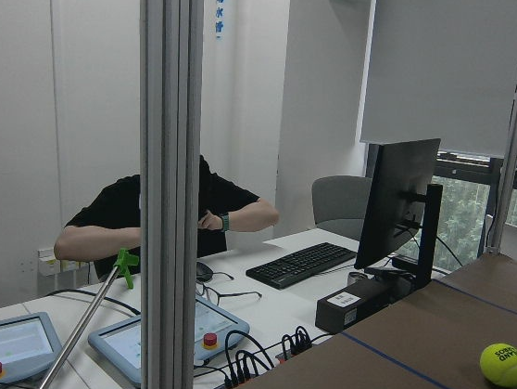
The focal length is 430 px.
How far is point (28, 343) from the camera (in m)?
0.890
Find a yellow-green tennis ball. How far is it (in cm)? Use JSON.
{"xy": [504, 365], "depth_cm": 68.3}
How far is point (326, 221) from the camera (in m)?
2.338
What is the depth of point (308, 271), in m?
1.361
